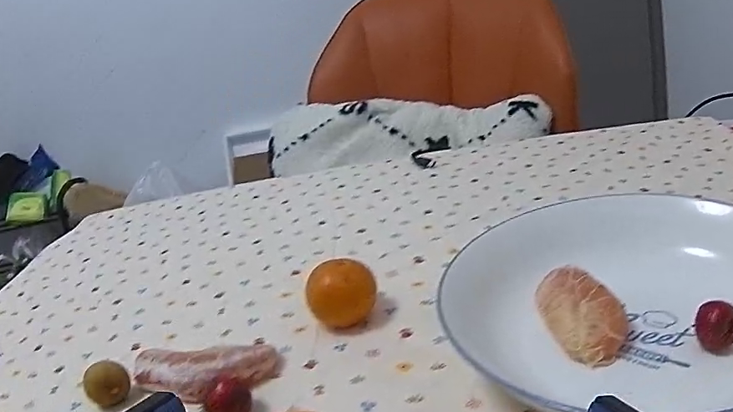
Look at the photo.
[request] Considering only width, is the peeled pale-pink pomelo segment too wide to pass between fingers opened to 7 cm?
[reply] nope
[request] With the small dark-red round fruit at x=720, y=324 as the goal, is the required motion of the peeled pale-pink pomelo segment to the left or to the right in the image?
[reply] right
